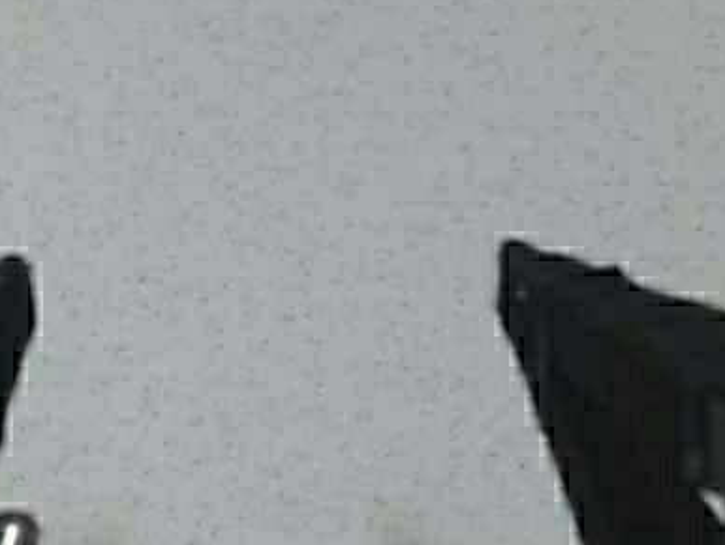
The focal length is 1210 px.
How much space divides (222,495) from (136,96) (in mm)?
173

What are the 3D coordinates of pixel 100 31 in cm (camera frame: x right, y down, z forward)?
(-11.0, -10.2, 50.4)

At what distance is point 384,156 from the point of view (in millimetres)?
470

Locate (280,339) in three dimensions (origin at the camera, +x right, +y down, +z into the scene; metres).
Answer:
(-0.029, 0.023, 0.431)

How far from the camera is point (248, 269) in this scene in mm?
446

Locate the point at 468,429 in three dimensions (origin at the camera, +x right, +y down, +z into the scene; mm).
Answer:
(36, 53, 414)

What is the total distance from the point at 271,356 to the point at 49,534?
0.309ft

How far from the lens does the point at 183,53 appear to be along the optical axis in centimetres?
49.8

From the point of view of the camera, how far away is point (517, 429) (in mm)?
414

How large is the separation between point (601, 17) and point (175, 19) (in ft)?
0.588

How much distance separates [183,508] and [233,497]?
1.7cm

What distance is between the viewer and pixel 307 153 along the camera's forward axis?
0.472 metres

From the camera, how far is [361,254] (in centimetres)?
44.8

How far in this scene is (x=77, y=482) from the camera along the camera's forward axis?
405 millimetres

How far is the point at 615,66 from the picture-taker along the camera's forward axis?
0.493 meters

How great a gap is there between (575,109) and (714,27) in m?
0.076

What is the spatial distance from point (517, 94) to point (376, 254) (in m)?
0.094

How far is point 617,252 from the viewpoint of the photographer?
1.472 feet
